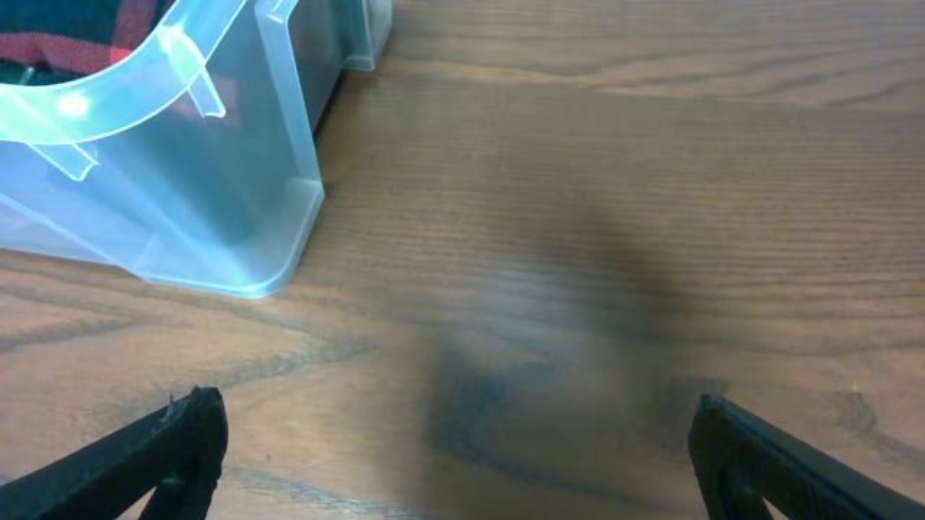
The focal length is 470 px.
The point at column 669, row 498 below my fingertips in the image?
yes
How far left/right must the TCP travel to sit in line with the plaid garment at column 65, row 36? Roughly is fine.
left by 165 mm
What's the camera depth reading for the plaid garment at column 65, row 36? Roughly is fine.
approximately 194 mm
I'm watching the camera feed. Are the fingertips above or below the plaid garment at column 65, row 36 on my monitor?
below
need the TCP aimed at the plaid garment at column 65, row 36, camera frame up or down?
up
